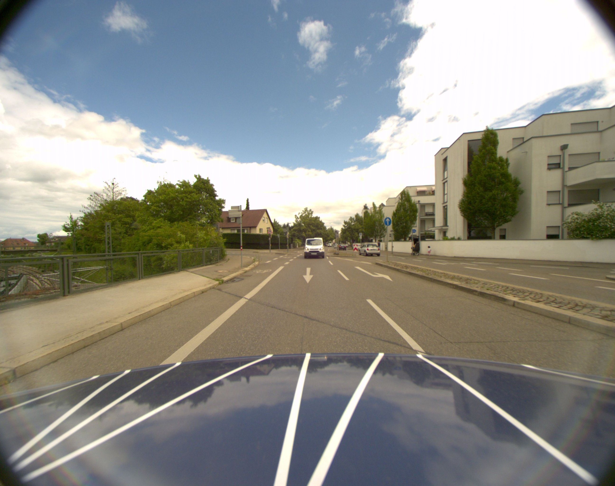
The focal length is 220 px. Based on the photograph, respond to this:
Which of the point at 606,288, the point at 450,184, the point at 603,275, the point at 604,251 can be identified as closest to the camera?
the point at 606,288

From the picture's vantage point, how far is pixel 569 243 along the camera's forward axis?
49.3 feet

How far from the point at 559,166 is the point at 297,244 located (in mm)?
53500

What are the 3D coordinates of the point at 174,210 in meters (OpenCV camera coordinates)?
(-13.36, -3.50, 21.42)

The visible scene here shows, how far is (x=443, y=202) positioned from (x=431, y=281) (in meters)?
23.1

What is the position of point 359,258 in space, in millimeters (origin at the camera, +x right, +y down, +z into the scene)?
(4988, 1233, 21186)

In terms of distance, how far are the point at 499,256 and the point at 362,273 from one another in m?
14.8

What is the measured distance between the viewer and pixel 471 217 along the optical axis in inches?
776

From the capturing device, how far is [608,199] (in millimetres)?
16416

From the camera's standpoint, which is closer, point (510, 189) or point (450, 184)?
point (510, 189)

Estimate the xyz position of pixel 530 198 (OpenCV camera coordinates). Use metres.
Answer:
(18.57, -3.94, 18.05)

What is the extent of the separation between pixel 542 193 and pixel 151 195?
3615cm

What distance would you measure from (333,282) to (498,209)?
18.1 meters

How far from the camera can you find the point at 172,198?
873 inches

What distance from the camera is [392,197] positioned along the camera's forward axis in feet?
175

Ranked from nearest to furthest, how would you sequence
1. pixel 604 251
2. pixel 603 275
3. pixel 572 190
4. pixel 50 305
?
pixel 50 305, pixel 603 275, pixel 604 251, pixel 572 190

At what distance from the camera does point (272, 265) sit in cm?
1571

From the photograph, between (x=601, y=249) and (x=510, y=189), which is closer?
(x=601, y=249)

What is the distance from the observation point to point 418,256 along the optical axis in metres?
23.5

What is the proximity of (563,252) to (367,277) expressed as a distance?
16204 mm

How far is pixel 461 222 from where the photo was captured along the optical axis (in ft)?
72.9

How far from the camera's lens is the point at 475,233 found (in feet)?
87.7

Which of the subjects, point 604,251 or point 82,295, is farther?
point 604,251
